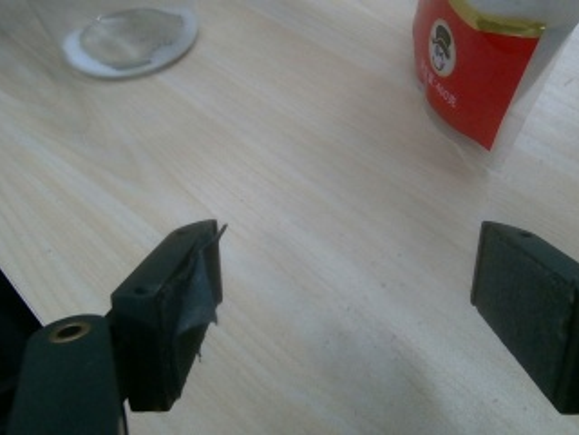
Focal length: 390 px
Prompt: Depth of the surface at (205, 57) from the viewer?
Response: 23.0 centimeters

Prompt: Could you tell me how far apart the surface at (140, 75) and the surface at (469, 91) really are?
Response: 17.3 centimeters

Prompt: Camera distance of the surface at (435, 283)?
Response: 14.7 centimeters

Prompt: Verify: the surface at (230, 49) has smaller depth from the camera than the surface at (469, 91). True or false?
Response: False

